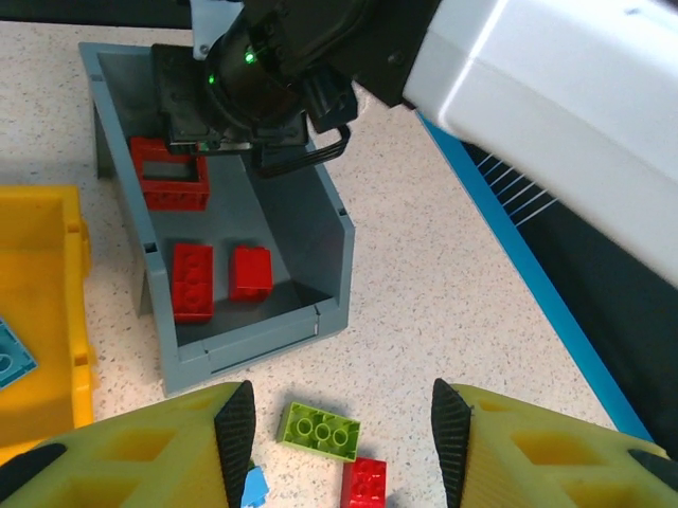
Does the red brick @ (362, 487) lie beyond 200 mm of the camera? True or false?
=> true
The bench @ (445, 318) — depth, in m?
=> 0.471 m.
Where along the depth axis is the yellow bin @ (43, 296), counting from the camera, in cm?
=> About 30.9 cm from the camera.
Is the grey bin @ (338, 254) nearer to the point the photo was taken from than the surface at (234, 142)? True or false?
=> false
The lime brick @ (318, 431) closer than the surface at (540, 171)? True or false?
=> false
